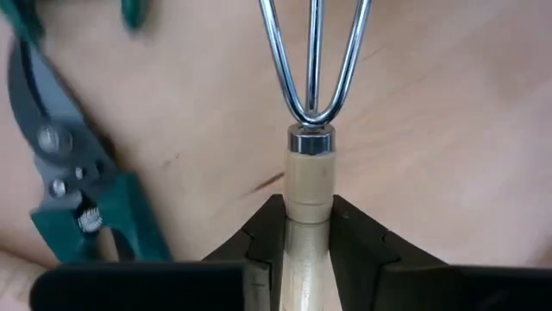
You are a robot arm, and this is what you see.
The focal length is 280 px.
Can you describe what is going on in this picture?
A black gripper is holding a hand tool with a pale wooden handle and shiny metal prongs above a light brown surface. A cutting tool with dark blades and green grips lies off to the left, and other items are partly cut off at the left edges.
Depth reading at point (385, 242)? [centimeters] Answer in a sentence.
From where the picture was taken, point (385, 242) is about 6.8cm away.
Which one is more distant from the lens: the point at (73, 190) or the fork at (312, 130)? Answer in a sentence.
Between the point at (73, 190) and the fork at (312, 130), the object deeper in the scene is the point at (73, 190).
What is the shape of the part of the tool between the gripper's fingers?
Long and rounded, like a rod
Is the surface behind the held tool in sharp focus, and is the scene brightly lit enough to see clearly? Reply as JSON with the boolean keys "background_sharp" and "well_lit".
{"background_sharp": false, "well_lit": true}
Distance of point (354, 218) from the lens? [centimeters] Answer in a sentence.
Point (354, 218) has a depth from the camera of 8.3cm.
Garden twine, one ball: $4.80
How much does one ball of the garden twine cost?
One ball of garden twine costs $4.80.
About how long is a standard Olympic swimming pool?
A standard Olympic swimming pool is 50 metres long.
